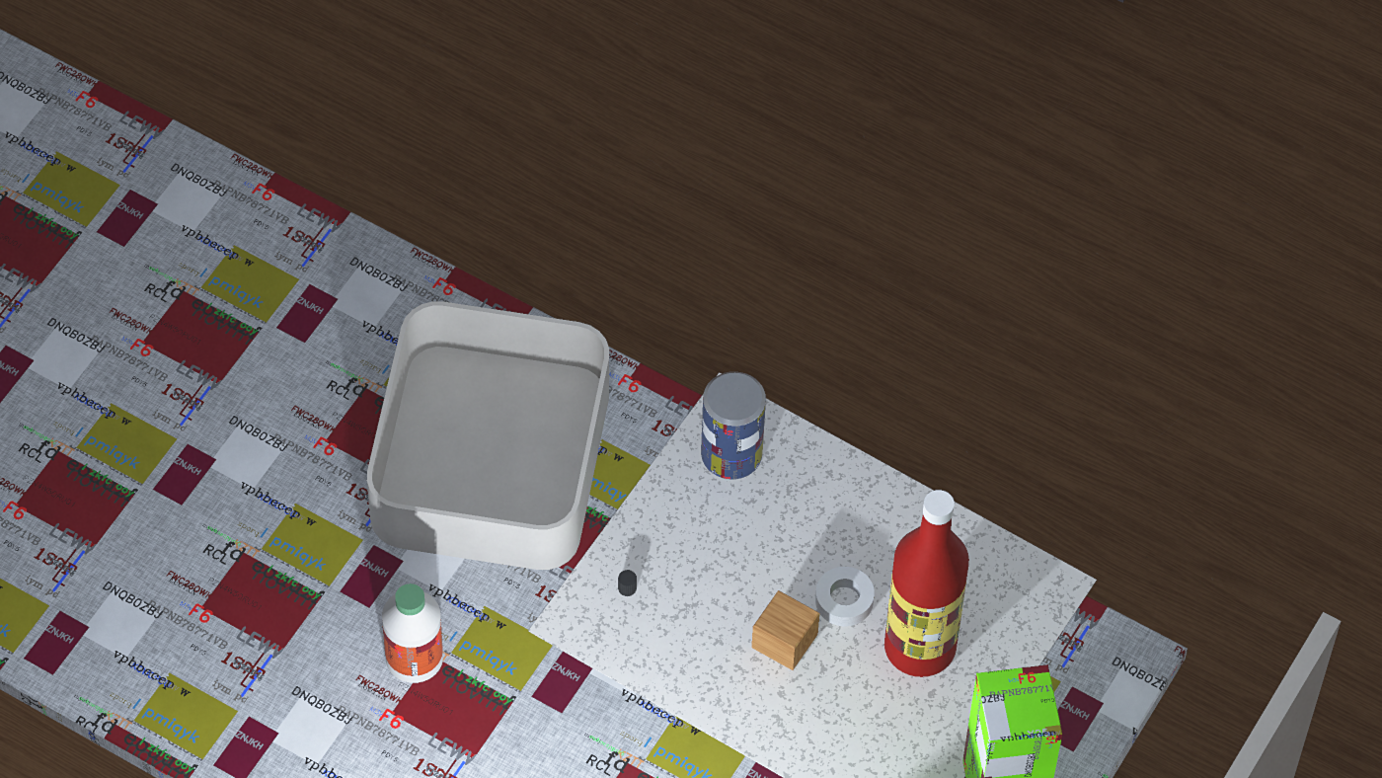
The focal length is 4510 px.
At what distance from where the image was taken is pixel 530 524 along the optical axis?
4693mm

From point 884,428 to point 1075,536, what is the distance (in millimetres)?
289

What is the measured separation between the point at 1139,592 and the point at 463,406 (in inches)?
48.75

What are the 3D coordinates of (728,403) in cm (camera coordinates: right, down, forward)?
(3.9, 1.5, 473.1)

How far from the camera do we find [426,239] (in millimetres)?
6017

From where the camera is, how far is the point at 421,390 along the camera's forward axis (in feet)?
15.99

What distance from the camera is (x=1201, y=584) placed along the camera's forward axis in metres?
5.77

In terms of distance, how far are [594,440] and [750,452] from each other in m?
0.17

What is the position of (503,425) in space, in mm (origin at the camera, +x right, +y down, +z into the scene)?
(-201, 39, 4852)

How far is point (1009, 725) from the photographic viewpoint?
4.46 meters

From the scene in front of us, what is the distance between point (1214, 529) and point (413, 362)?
4.453 feet

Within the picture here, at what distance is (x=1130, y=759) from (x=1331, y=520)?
442mm

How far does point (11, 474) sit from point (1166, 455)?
170.7 cm

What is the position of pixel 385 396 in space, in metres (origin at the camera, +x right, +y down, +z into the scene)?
(-0.323, 0.008, 4.770)

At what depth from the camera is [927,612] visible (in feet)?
15.04

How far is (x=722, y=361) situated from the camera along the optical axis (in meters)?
5.93

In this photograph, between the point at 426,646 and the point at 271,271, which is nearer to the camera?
the point at 426,646

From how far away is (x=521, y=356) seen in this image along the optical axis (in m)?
4.89

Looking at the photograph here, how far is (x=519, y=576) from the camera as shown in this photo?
4.76 m
